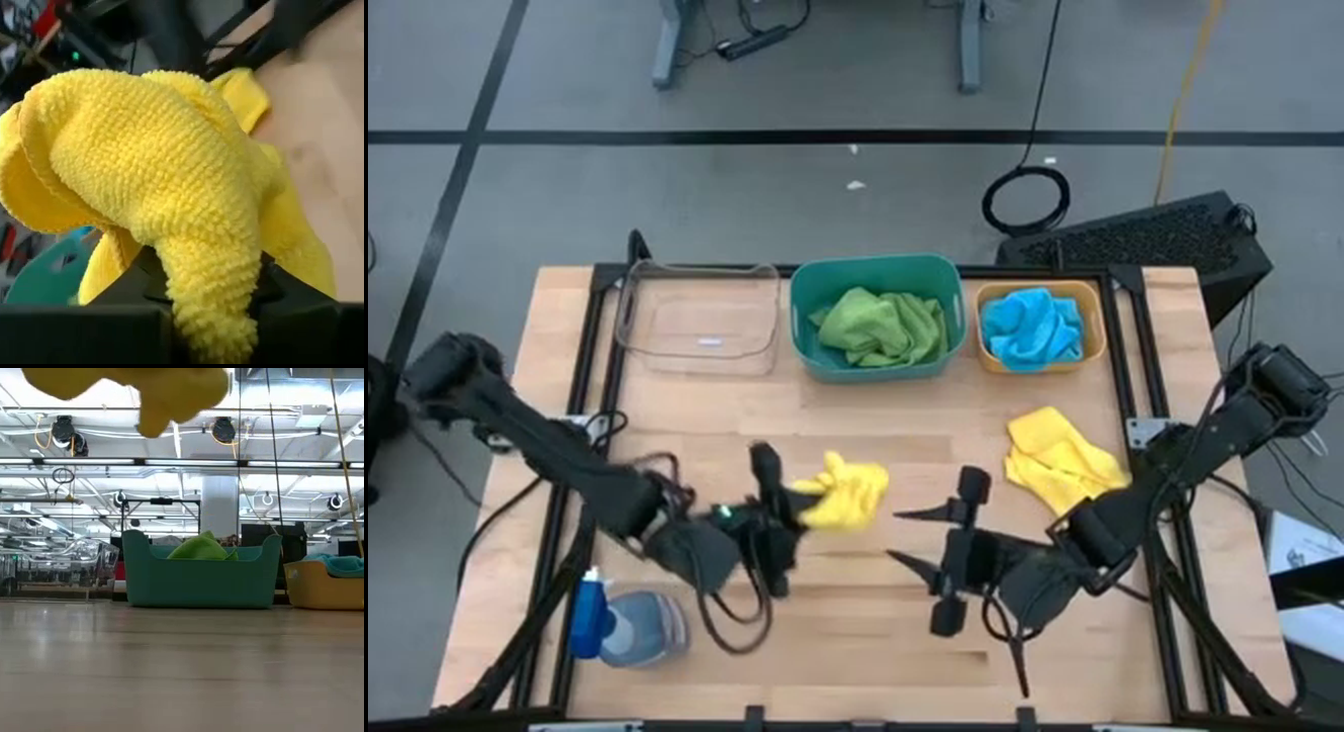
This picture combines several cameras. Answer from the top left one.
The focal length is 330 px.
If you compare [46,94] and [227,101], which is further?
[227,101]

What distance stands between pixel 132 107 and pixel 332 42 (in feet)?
1.58

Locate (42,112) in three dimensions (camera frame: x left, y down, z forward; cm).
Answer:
(3.8, -1.9, 8.6)

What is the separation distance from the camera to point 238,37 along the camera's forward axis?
64.4 cm

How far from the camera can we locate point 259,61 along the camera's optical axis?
555 millimetres

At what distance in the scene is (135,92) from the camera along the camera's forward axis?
0.281 feet

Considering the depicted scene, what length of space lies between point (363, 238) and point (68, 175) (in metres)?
0.30

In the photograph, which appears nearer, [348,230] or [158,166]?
[158,166]

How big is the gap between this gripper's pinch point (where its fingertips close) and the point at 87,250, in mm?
366

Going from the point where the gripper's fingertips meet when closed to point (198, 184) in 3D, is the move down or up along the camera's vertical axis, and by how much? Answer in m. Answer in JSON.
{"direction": "up", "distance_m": 0.020}

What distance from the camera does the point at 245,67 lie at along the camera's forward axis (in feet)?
1.86

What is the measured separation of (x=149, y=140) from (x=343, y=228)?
301mm

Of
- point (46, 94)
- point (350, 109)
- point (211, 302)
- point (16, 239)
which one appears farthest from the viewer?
point (16, 239)

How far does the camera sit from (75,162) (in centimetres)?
8.4

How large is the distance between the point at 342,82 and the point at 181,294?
435 millimetres

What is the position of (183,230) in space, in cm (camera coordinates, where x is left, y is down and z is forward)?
(0.0, 1.1, 7.5)

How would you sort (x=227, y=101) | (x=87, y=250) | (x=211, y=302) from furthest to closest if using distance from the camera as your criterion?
(x=227, y=101) → (x=87, y=250) → (x=211, y=302)

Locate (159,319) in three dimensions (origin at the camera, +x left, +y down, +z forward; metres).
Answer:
(0.003, 0.015, 0.035)

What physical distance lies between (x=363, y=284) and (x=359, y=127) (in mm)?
173

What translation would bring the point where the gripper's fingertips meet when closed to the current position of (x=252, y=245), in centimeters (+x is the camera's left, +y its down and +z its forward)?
(-1.2, -0.6, -3.4)

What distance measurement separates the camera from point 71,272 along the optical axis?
0.49 m

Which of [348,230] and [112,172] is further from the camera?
[348,230]

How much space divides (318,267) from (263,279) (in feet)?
0.15

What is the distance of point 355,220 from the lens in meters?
0.32

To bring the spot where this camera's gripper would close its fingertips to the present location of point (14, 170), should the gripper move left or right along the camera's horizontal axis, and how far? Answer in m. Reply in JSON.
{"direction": "left", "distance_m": 0.055}

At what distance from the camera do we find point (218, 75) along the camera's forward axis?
24.18 inches

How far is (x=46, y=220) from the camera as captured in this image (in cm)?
11.0
